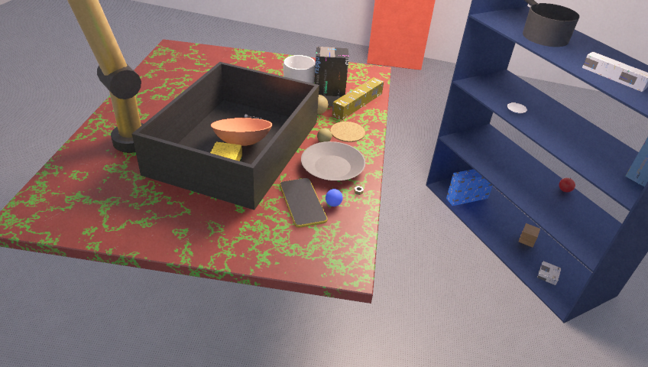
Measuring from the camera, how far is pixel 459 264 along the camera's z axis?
7.074 ft

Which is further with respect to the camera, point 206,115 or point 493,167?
point 493,167

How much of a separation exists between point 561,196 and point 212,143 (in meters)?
1.480

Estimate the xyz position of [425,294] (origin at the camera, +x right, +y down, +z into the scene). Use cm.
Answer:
(40.3, 44.3, 201.8)

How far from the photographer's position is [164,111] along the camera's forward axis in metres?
1.218

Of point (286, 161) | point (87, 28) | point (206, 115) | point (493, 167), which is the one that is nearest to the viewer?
point (87, 28)

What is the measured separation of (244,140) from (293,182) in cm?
16.1

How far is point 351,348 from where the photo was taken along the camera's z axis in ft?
5.939

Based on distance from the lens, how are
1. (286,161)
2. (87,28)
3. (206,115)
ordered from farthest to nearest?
(206,115) → (286,161) → (87,28)

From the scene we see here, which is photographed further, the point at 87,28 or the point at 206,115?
the point at 206,115

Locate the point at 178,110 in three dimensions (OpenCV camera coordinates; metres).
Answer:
(-0.366, -0.184, 1.275)

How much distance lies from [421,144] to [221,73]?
1624 mm

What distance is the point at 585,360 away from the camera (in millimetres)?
1834

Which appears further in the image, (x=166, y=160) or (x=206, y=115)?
(x=206, y=115)

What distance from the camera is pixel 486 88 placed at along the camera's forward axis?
2.146 meters

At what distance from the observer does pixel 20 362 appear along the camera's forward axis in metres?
1.690

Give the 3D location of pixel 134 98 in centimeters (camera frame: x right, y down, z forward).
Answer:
(-45.8, -20.6, 122.7)

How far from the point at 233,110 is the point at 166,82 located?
26.5 cm

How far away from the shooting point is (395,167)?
2.656 meters

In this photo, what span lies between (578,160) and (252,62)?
3.868 ft

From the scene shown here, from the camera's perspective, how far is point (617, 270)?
1.866 metres

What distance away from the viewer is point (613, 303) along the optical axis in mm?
2043

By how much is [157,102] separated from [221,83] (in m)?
0.197
